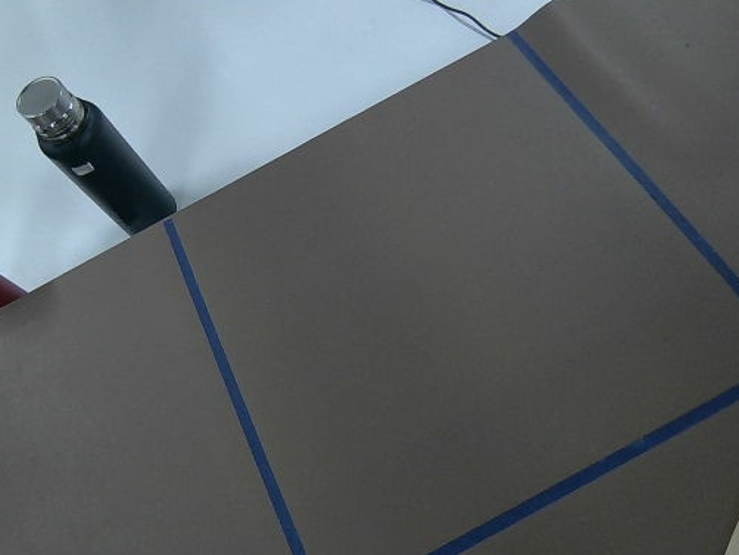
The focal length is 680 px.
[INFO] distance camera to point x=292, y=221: 25.9 in
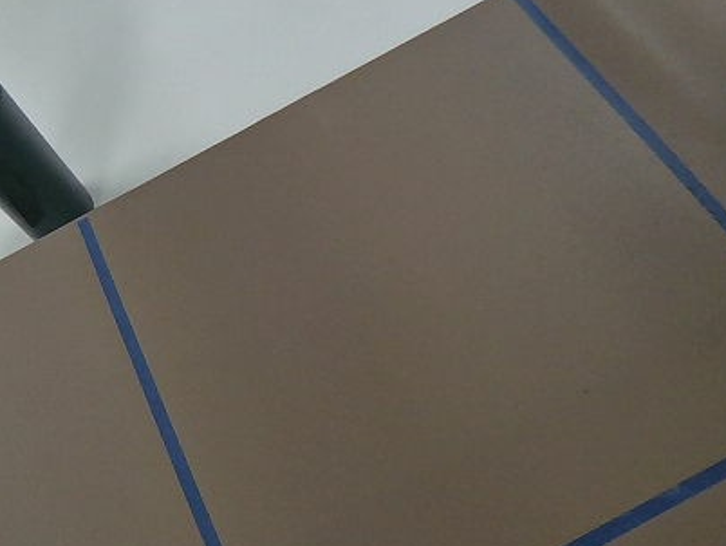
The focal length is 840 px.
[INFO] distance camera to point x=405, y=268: 23.9 in
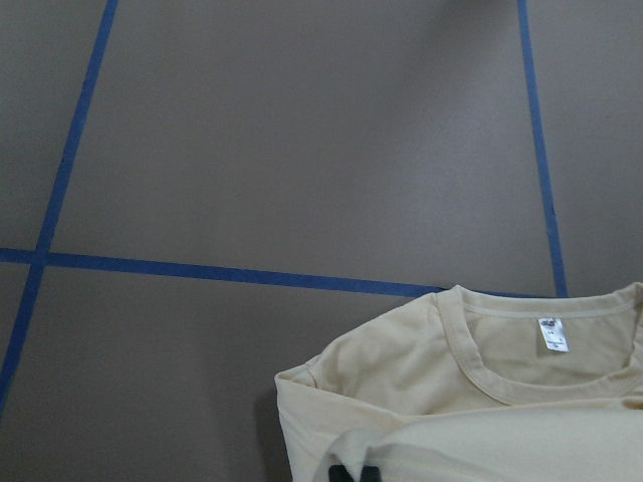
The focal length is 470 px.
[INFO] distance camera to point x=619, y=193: 16.4 in
